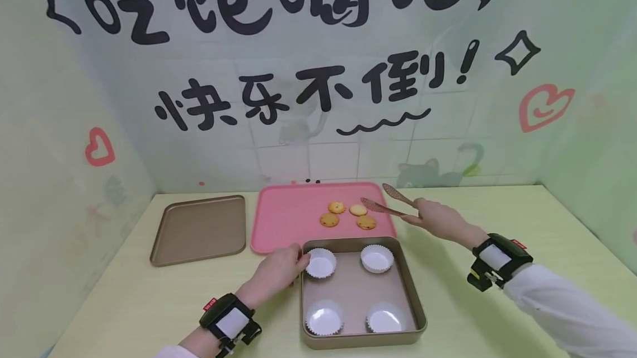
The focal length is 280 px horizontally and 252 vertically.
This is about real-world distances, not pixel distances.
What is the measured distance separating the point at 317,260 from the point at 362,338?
16.1 cm

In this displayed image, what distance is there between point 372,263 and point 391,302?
7.8 cm

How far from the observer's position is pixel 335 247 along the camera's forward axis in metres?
0.554

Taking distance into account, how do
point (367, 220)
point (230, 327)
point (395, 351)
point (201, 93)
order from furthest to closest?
point (367, 220), point (201, 93), point (395, 351), point (230, 327)

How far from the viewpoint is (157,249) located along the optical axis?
56.8 centimetres

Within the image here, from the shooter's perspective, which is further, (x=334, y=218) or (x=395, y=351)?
(x=334, y=218)

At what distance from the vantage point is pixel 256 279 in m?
0.416

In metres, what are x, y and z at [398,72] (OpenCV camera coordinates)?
(0.152, -0.223, 0.526)

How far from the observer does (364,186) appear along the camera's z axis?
712 millimetres

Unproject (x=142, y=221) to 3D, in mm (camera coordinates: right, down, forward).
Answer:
(-404, 107, 638)

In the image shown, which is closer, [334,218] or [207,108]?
[207,108]

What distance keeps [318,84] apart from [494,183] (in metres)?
0.546

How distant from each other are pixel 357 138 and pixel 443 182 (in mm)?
277

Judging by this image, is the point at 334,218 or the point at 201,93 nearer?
the point at 201,93

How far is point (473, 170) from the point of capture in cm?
69.4

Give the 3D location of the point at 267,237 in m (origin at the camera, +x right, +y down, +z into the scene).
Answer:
(-0.109, 0.138, 0.591)

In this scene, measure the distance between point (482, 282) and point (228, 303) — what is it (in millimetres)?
373

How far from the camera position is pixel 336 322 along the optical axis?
43.8 cm

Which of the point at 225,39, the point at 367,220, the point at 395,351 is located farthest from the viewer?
the point at 367,220

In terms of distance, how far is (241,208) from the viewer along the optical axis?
0.675 m

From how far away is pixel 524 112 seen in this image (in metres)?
0.590

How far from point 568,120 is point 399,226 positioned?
0.451 metres

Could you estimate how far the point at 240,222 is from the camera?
0.632 m
